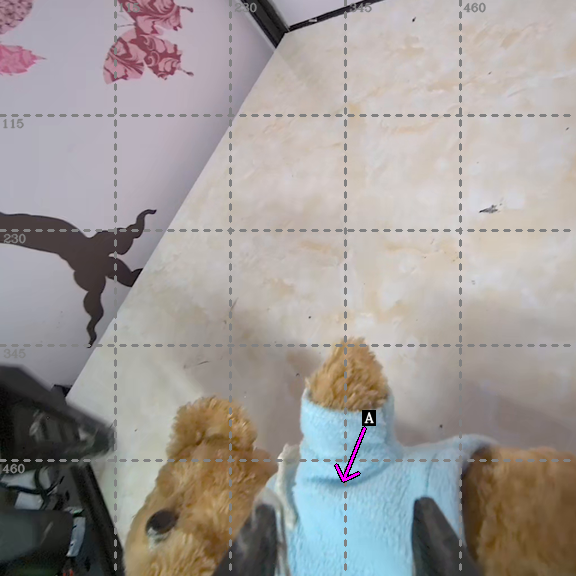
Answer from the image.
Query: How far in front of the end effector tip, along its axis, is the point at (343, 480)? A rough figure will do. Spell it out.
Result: two inches
